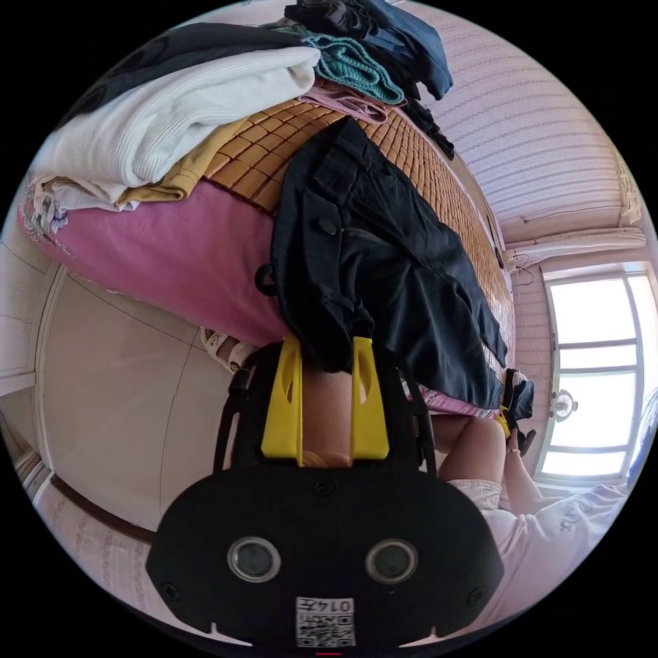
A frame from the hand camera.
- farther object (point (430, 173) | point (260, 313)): point (430, 173)
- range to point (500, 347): 30.8 inches
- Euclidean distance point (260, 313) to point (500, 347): 44.2 inches
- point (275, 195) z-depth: 7.9 inches
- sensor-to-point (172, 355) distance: 24.7 inches
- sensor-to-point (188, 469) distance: 23.7 inches
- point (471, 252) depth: 25.9 inches
